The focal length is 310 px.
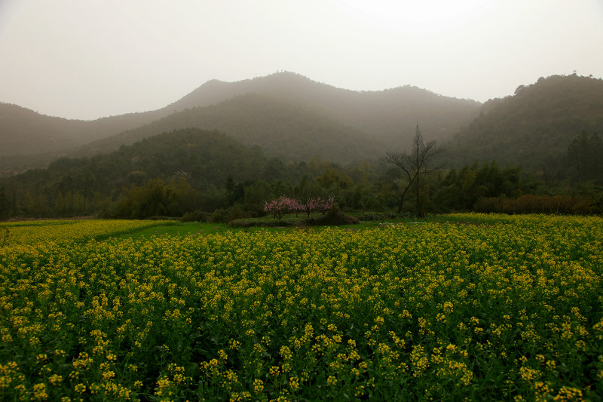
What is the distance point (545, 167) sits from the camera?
66.8 m

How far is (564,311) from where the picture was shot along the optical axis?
274 inches

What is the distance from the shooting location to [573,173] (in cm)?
6581

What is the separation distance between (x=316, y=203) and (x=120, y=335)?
3309 centimetres

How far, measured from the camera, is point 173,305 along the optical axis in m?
7.29

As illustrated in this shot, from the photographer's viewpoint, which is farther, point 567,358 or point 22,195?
point 22,195

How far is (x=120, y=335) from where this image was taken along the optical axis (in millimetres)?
5797

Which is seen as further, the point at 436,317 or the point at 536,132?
the point at 536,132

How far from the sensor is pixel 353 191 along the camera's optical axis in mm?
49375

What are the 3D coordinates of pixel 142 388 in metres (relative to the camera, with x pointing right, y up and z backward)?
(-2.87, -3.39, -5.64)

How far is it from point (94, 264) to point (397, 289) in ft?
37.7

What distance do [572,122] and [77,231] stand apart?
9811cm

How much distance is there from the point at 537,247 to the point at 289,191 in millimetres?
35911

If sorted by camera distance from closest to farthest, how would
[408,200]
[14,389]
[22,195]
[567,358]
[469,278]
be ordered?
[14,389], [567,358], [469,278], [408,200], [22,195]

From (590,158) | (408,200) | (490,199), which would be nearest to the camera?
(490,199)

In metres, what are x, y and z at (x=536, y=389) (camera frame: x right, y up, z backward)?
(3.17, -2.55, -4.22)

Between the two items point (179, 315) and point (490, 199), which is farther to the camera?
point (490, 199)

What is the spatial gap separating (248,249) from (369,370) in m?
9.22

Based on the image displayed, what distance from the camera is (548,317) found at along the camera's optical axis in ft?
21.5

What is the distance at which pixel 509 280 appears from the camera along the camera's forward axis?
8797mm

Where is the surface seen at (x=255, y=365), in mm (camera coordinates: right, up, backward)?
(-756, -2725, -5176)

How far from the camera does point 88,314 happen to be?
6734 mm

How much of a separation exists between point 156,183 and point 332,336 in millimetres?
56806
